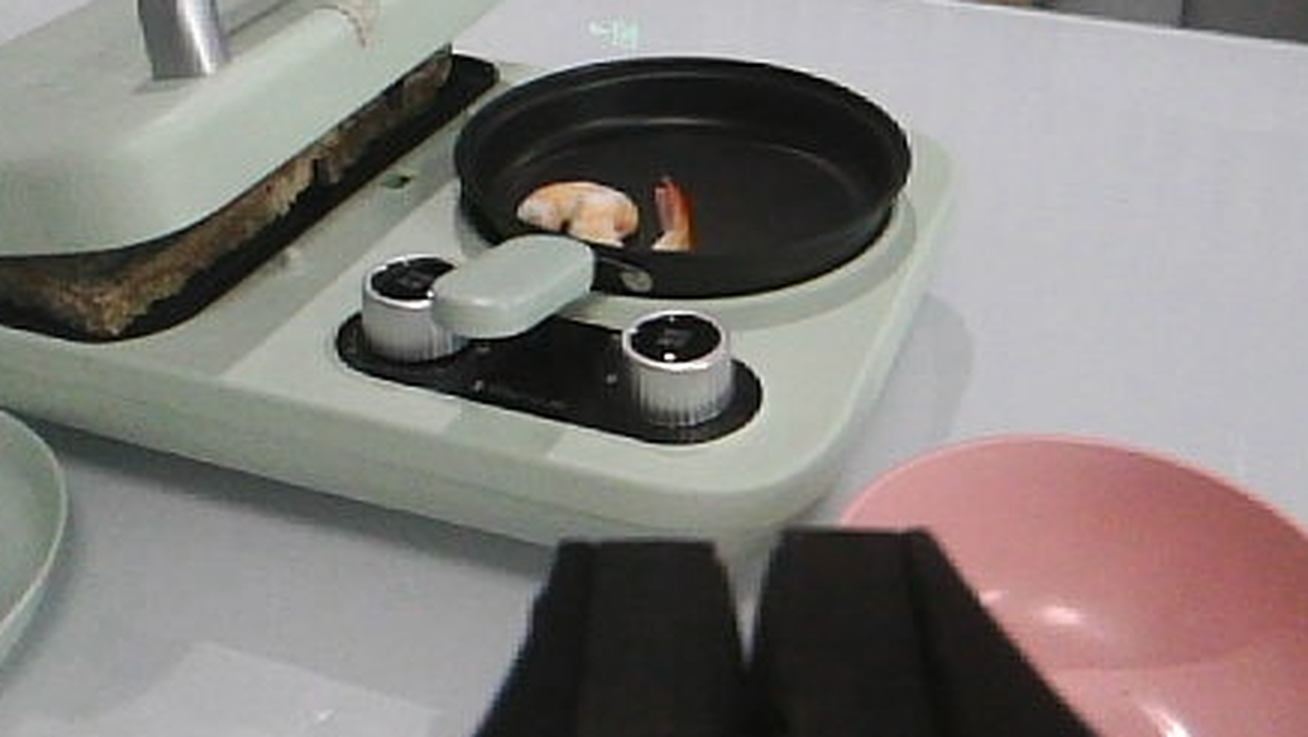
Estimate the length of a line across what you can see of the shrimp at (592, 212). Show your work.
Actual size ≈ 4.1 cm
Edges: (530, 194), (639, 226)
Apparent size = √((639 - 530)² + (226 - 194)²) = 114 px
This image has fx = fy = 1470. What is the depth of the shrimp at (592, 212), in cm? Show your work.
Depth = focal length · actual size / apparent size = 1470 · 4.1 / 114 = 52.9 cm
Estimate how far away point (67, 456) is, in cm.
48.4
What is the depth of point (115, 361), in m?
0.438
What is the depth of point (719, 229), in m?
0.519
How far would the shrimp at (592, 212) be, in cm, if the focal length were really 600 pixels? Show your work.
Depth = focal length · actual size / apparent size = 600 · 4.1 / 114 = 21.6 cm
